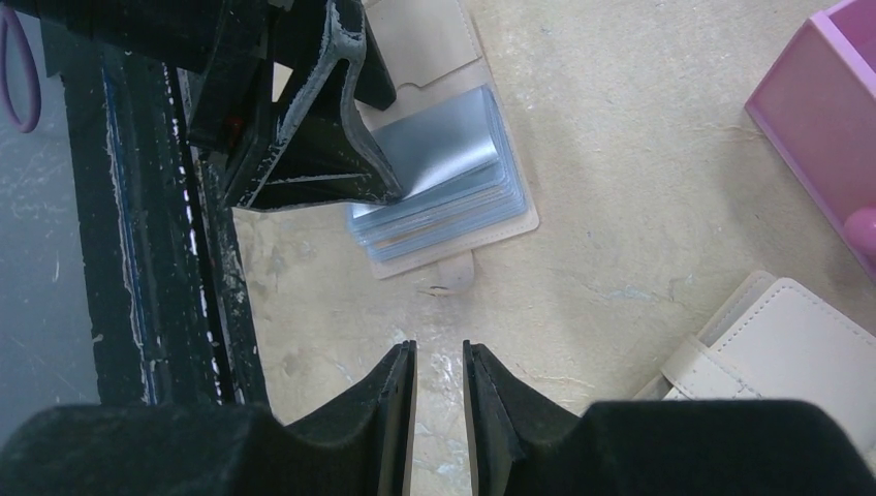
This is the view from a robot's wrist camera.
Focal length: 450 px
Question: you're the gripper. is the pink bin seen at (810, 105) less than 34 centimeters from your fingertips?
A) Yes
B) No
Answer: A)

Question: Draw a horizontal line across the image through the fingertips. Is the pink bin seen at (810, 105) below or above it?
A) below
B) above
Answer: B)

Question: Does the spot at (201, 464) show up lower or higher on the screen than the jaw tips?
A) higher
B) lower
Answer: B)

